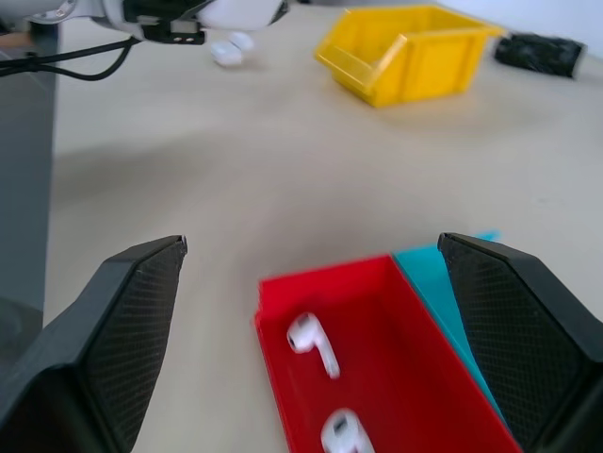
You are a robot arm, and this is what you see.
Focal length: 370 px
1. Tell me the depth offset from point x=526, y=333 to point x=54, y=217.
~196 mm
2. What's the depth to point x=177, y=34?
~260 mm
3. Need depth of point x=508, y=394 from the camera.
~73 mm
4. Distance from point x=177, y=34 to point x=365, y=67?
~218 mm
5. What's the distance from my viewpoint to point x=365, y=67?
~404 mm
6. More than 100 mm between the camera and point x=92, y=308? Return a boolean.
False
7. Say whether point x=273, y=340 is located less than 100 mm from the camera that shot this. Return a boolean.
False
